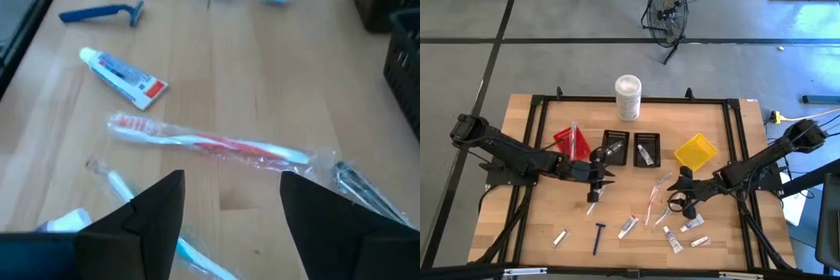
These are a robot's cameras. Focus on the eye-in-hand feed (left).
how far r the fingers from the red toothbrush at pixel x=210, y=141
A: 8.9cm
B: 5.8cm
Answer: A: 8.9cm
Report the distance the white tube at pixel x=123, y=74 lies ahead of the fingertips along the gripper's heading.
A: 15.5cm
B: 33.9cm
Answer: A: 15.5cm
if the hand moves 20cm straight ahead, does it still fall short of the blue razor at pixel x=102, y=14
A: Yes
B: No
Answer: A: Yes
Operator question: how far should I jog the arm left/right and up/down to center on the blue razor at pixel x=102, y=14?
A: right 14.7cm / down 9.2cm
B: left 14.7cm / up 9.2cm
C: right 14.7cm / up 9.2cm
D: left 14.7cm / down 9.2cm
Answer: B: left 14.7cm / up 9.2cm
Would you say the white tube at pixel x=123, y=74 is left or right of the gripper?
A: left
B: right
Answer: A: left
